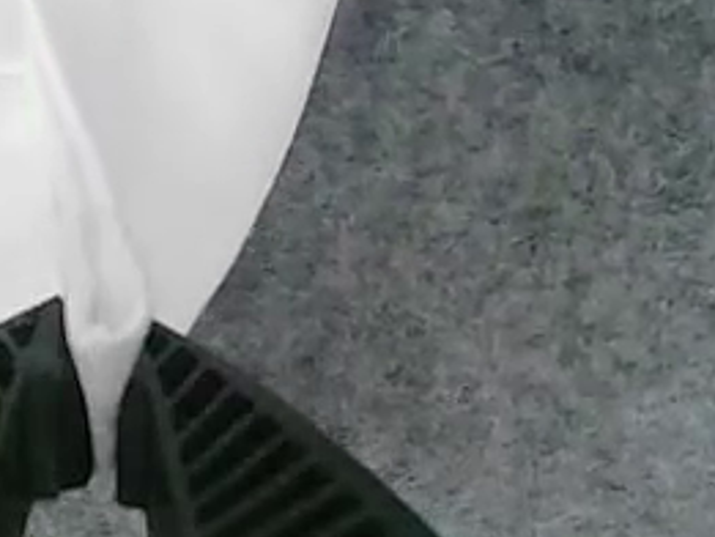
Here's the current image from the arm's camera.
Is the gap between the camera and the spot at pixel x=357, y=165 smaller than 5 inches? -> no
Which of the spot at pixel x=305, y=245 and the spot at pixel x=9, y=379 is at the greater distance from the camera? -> the spot at pixel x=305, y=245
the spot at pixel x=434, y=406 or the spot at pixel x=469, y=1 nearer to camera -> the spot at pixel x=469, y=1
